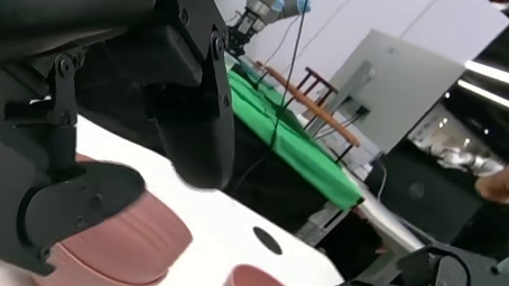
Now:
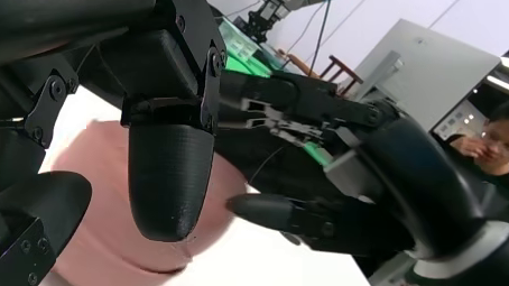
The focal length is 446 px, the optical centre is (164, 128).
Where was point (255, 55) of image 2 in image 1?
[233, 69]
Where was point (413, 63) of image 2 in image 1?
[385, 72]
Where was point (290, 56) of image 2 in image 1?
[268, 68]
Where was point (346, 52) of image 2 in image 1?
[321, 63]
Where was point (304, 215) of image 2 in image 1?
moved
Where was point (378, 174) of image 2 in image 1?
moved
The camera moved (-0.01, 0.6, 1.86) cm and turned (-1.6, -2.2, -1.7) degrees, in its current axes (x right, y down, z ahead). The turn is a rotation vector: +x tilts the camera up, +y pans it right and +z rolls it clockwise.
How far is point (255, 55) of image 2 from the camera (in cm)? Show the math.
In image 1: (233, 69)
Lens distortion: small
With the camera's turn undone = (233, 69) rotated by (1.6, 2.2, 1.7) degrees = (253, 58)
Parallax in y = 58 - 55 = 3 px, too small to triangulate
Depth ≈ 130.0 cm
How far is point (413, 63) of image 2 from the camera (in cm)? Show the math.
In image 1: (385, 72)
Lens distortion: small
With the camera's turn undone = (385, 72) rotated by (1.6, 2.2, 1.7) degrees = (409, 65)
Parallax in x = 409 - 413 = -4 px, too small to triangulate
Depth ≈ 152.6 cm
